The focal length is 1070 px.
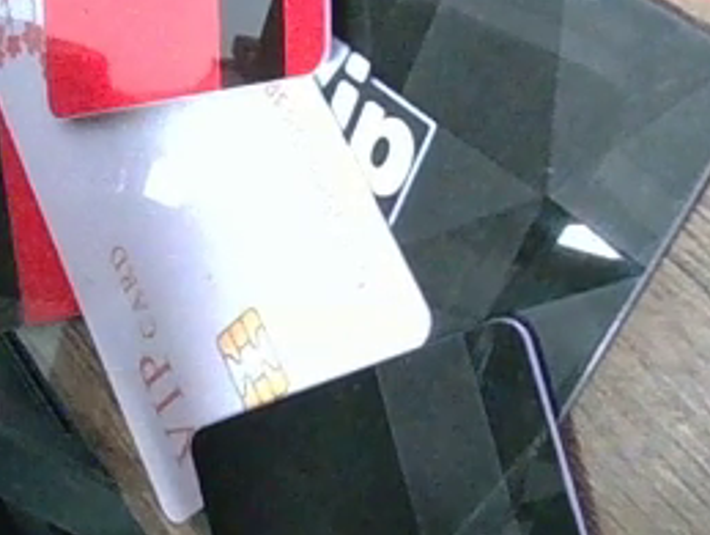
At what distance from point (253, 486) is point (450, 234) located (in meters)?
0.043

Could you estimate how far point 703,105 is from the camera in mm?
90

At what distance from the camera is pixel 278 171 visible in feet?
0.406

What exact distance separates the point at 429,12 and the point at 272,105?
0.023 m

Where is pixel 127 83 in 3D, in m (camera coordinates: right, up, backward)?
(-0.029, 0.023, -0.139)

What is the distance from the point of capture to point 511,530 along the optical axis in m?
0.103

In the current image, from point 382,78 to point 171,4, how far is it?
34 mm

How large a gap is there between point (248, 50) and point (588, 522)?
0.209 feet

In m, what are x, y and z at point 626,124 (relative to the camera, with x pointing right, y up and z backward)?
(0.024, 0.012, -0.094)

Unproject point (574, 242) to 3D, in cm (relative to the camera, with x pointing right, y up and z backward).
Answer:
(2.0, 0.2, -9.8)

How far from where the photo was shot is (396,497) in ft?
0.370

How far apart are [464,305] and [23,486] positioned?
0.077 meters

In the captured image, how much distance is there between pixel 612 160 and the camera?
0.095 meters

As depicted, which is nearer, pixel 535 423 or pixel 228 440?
pixel 535 423

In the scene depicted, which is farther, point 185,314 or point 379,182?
point 185,314

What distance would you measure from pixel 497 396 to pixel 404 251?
1.8 centimetres

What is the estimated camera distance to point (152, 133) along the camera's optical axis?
139 mm

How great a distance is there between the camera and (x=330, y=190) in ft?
0.389

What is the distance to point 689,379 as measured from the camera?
0.091 meters

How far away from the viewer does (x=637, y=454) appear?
0.312 feet
